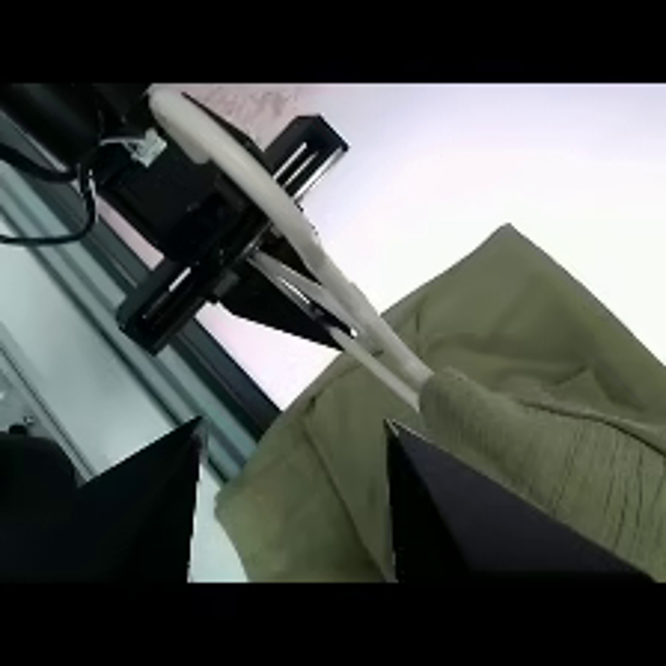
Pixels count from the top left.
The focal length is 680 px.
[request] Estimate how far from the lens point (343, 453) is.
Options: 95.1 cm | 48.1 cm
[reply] 48.1 cm
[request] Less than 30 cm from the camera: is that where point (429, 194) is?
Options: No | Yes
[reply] No
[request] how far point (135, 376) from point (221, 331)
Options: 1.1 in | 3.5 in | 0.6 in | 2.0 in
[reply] 3.5 in
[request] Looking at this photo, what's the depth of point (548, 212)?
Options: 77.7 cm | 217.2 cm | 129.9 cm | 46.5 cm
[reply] 46.5 cm
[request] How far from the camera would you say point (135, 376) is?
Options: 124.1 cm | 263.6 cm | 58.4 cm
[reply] 58.4 cm
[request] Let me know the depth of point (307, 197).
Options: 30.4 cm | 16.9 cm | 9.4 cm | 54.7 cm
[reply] 54.7 cm
